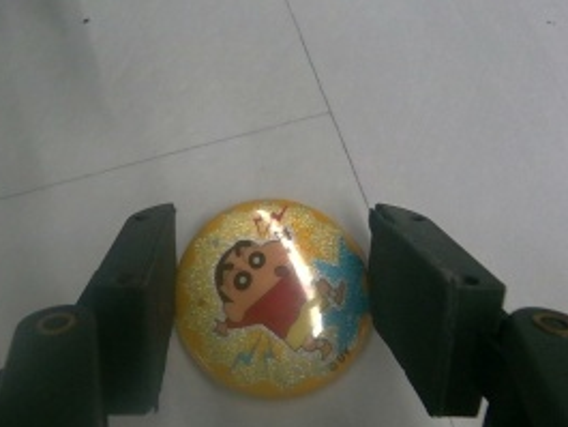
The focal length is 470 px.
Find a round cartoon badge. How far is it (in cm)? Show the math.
Pixel: (273, 290)
Endpoints: (273, 200), (273, 395)
Size in pixels = 395 - 200 = 195 px
Real size: about 4.3 cm
Distance = focal length * real size / size in pixels = 470 * 4.3 / 195 = 10.4 cm
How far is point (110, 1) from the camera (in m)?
0.133
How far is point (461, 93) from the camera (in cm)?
12.4
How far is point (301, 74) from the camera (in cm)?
12.6
